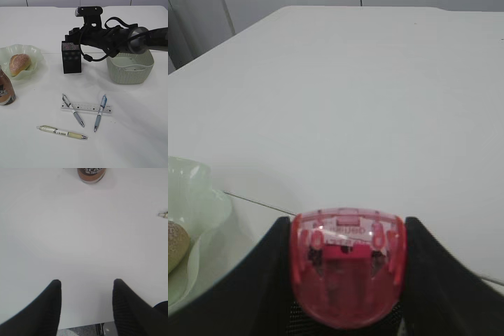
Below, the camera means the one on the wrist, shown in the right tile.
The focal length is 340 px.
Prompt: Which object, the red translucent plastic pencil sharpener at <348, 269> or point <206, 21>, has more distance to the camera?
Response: point <206, 21>

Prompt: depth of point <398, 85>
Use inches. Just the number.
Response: 19.8

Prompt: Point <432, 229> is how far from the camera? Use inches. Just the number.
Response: 11.8

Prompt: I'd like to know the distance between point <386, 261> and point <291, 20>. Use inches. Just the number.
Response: 32.9

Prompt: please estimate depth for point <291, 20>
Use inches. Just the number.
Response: 32.7

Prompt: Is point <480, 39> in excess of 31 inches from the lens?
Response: no

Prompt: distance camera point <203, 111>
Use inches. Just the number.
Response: 21.5

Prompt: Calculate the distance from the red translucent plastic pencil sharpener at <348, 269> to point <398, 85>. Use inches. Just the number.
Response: 17.3

